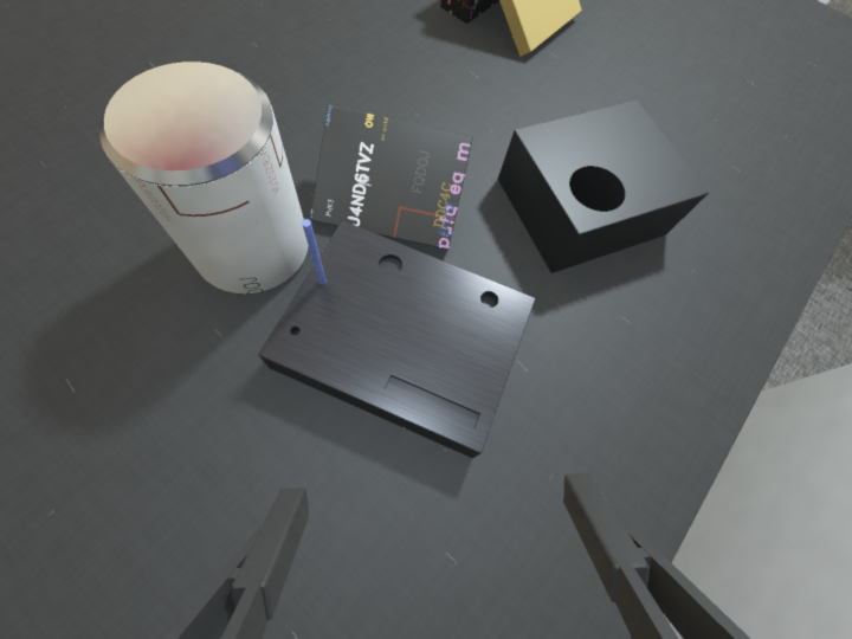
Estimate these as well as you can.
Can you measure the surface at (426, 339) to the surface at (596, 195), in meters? approx. 0.164 m
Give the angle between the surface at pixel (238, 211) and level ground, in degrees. approx. 90°
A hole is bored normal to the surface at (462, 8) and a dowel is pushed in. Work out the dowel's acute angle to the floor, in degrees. approx. 0°
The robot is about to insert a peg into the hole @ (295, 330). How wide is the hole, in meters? approx. 0.006 m
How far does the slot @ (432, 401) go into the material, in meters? approx. 0.004 m
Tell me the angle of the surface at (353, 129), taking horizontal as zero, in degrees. approx. 35°
